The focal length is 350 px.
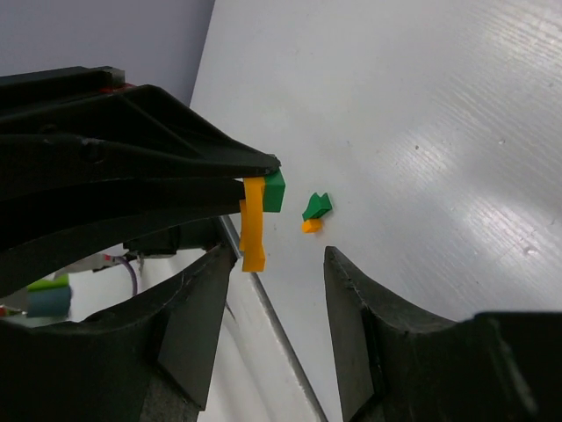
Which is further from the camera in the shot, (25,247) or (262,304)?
(262,304)

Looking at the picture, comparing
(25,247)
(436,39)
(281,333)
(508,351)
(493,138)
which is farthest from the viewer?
(281,333)

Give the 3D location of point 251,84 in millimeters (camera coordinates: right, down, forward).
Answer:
(-53, -178, 493)

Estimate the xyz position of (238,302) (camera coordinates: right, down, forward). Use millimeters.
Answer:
(-77, 143, 529)

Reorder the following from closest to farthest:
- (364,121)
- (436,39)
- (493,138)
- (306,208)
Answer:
(493,138), (436,39), (364,121), (306,208)

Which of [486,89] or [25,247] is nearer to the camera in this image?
[25,247]

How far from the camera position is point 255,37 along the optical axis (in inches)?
19.03

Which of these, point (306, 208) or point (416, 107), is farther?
point (306, 208)

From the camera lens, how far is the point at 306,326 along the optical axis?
0.399 m

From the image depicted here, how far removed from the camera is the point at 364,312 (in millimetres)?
77

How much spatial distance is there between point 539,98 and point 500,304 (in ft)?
0.430

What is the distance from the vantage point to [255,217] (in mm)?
154

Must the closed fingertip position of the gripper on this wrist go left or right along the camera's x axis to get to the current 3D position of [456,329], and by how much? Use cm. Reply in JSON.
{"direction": "right", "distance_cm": 2.4}

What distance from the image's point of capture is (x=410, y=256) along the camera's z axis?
28.1 cm

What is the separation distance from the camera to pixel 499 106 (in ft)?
0.730

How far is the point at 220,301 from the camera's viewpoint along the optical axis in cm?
13.2

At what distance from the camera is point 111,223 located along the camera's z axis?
0.145 metres

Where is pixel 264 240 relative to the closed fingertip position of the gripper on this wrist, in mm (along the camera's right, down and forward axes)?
(-27, 24, 322)

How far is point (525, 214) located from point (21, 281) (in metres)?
0.262

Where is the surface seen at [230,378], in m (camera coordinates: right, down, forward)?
(-0.098, 0.285, 0.579)

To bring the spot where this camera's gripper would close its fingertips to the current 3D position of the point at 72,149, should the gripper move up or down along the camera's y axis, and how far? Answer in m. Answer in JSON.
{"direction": "up", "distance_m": 0.039}

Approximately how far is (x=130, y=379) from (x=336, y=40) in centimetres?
35.8

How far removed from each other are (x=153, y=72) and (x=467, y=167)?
0.631m

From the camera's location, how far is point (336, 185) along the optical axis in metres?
0.351

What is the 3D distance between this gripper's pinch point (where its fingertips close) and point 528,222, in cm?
16.5

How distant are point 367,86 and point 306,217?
0.142 m

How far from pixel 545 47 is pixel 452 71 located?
5.7cm
